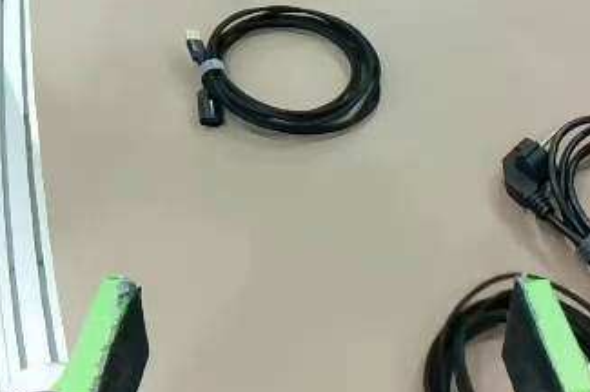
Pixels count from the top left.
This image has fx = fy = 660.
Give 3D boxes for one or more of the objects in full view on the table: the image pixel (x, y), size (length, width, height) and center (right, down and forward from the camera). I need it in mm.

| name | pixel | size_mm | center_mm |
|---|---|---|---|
| coiled black cable | [218, 95] | [157, 143, 24] | [-10, -107, 537] |

